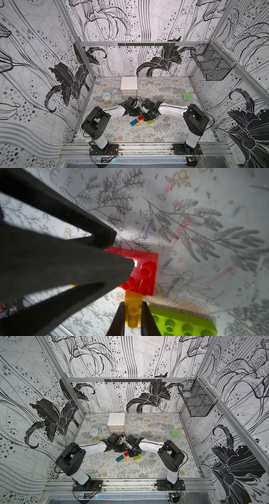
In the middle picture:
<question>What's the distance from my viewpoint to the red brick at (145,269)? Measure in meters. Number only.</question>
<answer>0.077</answer>
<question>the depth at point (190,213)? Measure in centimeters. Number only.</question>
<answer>7.5</answer>
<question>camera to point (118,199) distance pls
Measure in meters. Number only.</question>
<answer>0.088</answer>
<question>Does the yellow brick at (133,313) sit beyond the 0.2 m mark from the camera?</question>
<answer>no</answer>
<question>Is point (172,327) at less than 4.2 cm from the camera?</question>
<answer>no</answer>
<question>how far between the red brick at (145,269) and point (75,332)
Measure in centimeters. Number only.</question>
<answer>21.0</answer>
